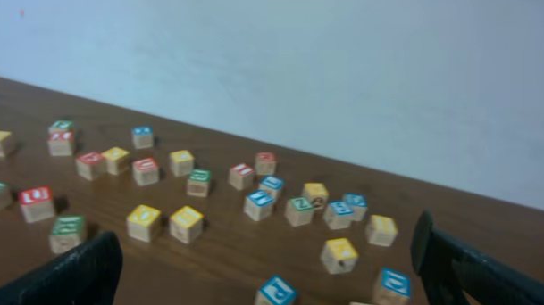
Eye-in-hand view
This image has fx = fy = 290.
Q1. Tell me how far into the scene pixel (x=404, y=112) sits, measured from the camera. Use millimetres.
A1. About 554 millimetres

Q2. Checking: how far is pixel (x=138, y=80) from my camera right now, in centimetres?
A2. About 62.8 centimetres

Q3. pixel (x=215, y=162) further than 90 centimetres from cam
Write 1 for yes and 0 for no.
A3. 0

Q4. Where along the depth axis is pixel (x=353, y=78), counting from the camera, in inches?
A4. About 21.4 inches

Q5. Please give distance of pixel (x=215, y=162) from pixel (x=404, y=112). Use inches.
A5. About 14.5 inches

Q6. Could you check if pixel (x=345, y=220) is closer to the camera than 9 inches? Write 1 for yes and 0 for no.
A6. 0

